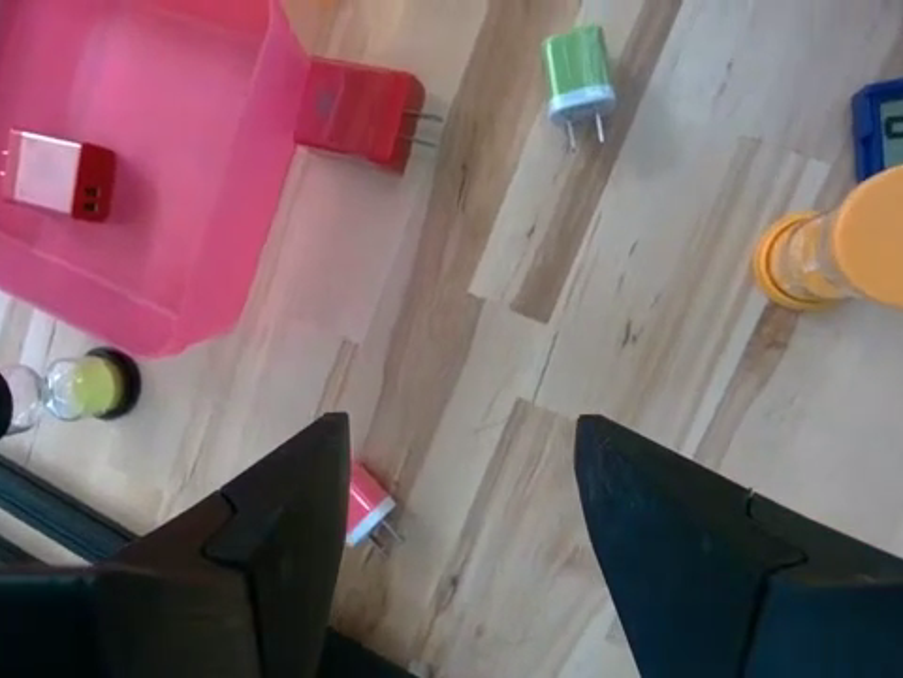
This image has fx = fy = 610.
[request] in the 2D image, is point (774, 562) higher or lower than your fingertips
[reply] lower
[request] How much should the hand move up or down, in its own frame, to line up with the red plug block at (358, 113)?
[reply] up: 0.060 meters
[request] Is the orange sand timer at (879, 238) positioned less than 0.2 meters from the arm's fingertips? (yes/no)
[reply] yes
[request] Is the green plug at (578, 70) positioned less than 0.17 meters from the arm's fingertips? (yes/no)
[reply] no
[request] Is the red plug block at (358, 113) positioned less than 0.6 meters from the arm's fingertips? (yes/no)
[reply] yes
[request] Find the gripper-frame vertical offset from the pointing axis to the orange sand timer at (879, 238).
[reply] up: 0.023 meters
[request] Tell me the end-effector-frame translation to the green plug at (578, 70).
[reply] right: 0.067 meters, up: 0.078 meters, forward: 0.198 meters
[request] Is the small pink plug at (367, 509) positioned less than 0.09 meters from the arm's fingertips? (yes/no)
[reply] no
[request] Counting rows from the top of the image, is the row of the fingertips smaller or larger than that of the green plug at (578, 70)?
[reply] larger
